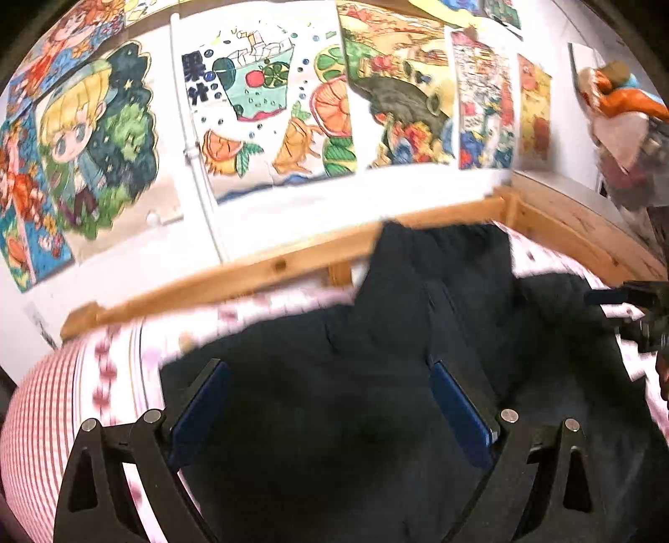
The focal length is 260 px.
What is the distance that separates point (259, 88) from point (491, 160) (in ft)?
1.93

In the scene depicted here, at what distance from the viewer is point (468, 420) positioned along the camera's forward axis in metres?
0.07

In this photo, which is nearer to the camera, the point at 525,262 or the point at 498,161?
the point at 525,262

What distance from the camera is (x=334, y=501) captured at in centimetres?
12.1

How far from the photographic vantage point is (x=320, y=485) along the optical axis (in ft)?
0.42

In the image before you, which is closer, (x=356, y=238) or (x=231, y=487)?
(x=231, y=487)

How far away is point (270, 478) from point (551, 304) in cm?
34.6

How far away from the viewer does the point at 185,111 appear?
0.27 m

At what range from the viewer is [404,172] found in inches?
18.63

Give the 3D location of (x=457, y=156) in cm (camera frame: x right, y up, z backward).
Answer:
(29.5, 31.4, -49.1)

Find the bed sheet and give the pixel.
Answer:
[105,376]

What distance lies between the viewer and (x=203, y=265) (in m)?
0.43

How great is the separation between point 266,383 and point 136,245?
37.5 centimetres

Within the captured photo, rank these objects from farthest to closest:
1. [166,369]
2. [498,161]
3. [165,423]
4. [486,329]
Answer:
[498,161]
[486,329]
[166,369]
[165,423]

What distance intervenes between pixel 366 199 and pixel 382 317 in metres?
0.34

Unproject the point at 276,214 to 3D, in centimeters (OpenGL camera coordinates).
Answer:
(-9.4, 13.5, -43.2)

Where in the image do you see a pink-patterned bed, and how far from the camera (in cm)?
(117, 359), 15.6 cm

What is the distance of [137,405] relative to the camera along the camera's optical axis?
0.465 feet

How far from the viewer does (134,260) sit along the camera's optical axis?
1.196ft
